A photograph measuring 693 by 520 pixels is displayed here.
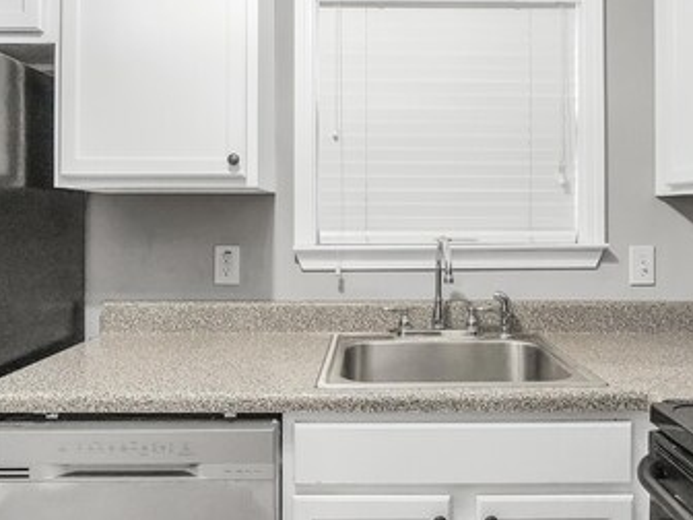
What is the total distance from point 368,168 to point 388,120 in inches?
6.2

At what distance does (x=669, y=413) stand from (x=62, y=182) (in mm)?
1497

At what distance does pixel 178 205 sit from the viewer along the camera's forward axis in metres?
2.04

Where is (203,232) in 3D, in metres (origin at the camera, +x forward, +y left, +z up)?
(2.04, 0.43, 0.09)

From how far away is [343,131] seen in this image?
6.57 feet

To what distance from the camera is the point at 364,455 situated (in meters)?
1.38

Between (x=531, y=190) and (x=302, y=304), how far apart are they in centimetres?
78

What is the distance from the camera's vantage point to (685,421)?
1136 millimetres

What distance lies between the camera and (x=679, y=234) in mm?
1990

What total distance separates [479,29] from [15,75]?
1.27m

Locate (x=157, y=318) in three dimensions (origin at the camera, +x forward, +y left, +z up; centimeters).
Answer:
(203, 56, -17)

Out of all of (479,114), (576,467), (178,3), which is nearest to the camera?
(576,467)

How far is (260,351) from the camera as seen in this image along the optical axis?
178cm

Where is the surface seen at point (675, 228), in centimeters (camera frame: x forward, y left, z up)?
(199, -102, 10)

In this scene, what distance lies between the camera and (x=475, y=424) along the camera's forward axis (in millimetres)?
1362

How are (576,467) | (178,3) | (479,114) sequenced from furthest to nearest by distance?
(479,114)
(178,3)
(576,467)

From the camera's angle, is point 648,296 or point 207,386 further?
point 648,296

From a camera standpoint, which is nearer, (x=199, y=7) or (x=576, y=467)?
(x=576, y=467)

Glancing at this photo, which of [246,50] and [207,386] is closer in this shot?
[207,386]

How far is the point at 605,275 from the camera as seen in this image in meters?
2.01

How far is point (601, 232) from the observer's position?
198cm

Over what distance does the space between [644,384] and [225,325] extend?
3.86ft

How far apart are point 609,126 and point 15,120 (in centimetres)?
164
